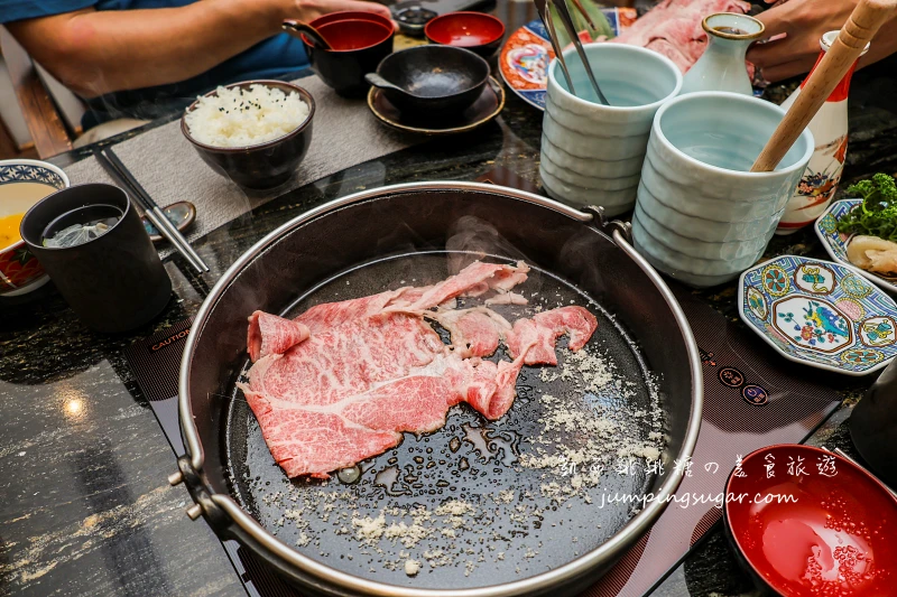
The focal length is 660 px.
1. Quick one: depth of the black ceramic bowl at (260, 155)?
Approximately 50.1 centimeters.
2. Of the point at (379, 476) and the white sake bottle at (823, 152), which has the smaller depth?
The point at (379, 476).
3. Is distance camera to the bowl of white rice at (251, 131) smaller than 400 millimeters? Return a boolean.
False
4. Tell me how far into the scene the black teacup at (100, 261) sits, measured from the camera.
Approximately 40.8 centimeters.
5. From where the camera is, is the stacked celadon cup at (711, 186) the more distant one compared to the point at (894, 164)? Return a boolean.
False
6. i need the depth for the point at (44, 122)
Approximately 62.3 centimeters.
